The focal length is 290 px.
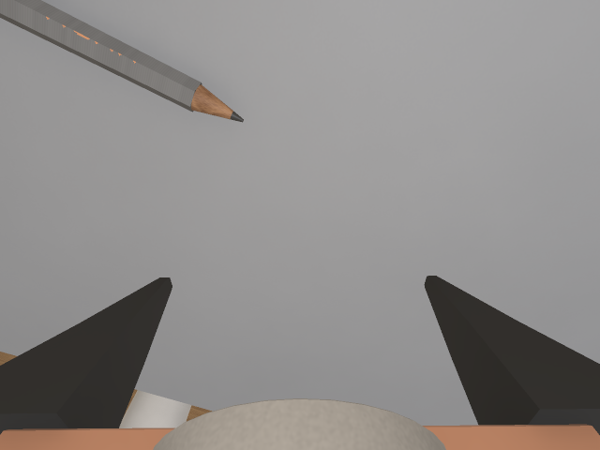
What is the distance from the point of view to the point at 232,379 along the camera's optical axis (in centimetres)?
17.9

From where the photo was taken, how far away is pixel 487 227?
0.122m

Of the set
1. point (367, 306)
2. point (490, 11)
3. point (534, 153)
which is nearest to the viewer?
point (490, 11)

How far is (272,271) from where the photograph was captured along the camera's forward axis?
13.7 cm

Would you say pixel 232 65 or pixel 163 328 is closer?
pixel 232 65

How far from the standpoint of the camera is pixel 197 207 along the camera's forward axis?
0.121 m

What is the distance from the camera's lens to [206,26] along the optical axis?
90mm

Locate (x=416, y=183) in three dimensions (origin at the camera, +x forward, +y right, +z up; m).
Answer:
(0.113, 0.045, 0.016)

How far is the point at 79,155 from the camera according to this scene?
11.1cm

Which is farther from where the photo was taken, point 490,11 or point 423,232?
point 423,232

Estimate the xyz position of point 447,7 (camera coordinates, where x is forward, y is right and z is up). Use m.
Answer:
(0.086, 0.044, 0.064)

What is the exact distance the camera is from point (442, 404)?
186 millimetres

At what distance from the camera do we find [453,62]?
0.304 feet

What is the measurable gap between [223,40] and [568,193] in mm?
138

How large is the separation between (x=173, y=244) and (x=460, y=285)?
134 millimetres

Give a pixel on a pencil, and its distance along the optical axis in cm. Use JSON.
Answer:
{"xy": [113, 55], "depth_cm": 8.6}

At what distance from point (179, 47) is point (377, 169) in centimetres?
7.9

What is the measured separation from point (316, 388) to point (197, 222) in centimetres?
12.9
